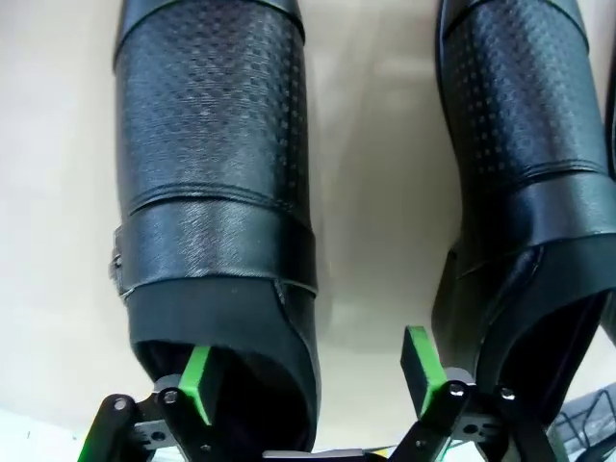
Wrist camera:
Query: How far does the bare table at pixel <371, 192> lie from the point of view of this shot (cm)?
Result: approximately 18 cm
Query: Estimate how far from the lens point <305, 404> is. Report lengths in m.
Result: approximately 0.11 m
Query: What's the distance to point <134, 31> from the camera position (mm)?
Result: approximately 103 mm
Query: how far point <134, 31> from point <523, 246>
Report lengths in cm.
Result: approximately 16 cm
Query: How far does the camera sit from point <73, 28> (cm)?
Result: approximately 13 cm
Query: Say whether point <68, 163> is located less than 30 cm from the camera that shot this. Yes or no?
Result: yes
